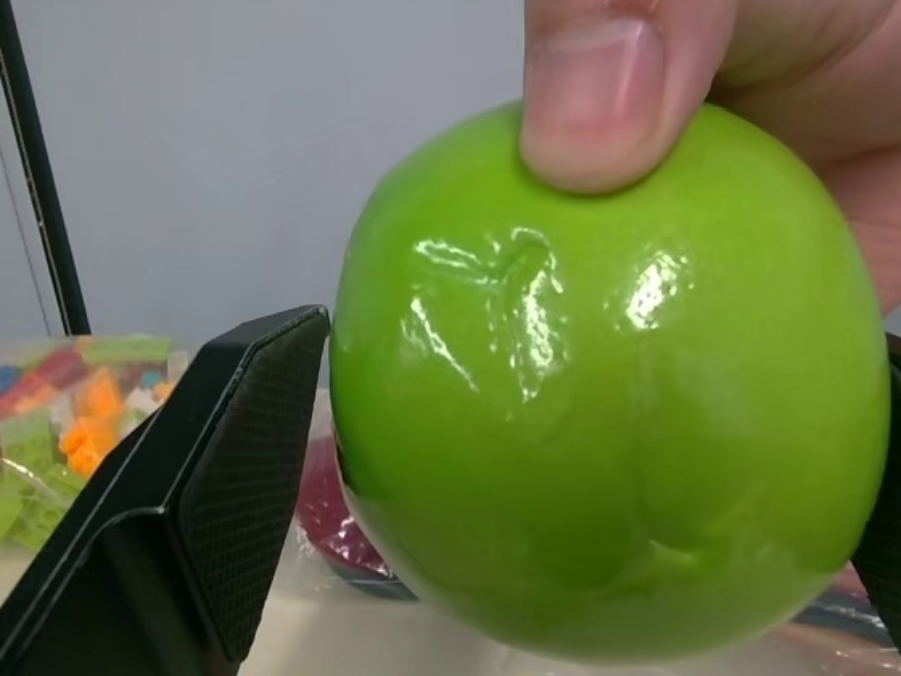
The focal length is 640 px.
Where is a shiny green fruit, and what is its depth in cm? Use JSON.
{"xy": [607, 388], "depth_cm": 6.4}
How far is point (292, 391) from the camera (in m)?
0.084
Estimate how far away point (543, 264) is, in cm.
6.4
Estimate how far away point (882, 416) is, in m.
0.069
